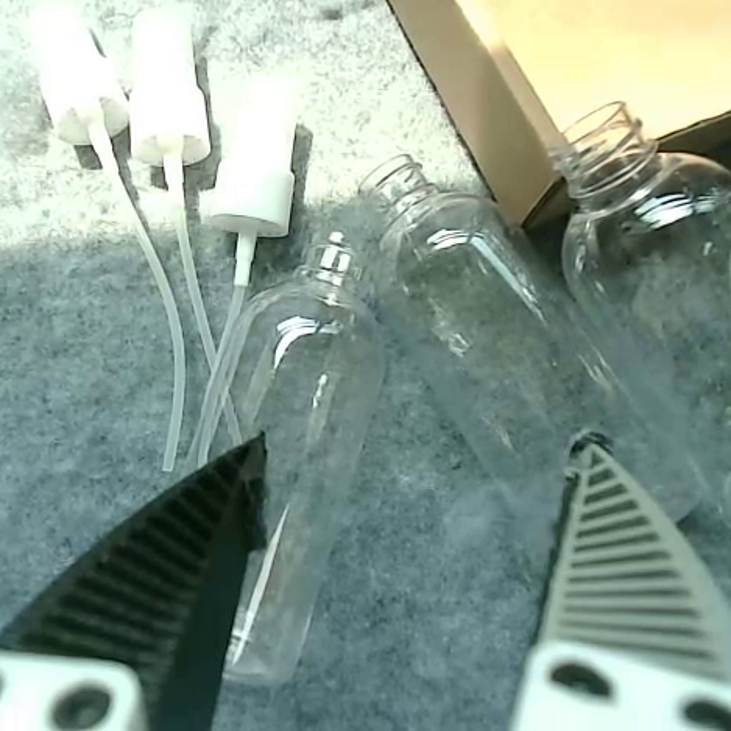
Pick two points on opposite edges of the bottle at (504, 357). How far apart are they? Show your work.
True size ≈ 4.3 cm
Edges: (439, 397), (575, 315)
Size in the image = √((575 - 439)² + (397 - 315)²) = 159 px
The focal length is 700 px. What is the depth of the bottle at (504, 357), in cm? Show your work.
Depth = focal length × true size / size in the image = 700 × 4.3 / 159 = 18.9 cm
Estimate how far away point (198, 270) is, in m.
0.21
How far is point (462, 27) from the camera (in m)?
0.17
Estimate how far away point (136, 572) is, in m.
0.10
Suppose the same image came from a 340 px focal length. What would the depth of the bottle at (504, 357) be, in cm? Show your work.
Depth = focal length × true size / size in the image = 340 × 4.3 / 159 = 9.2 cm
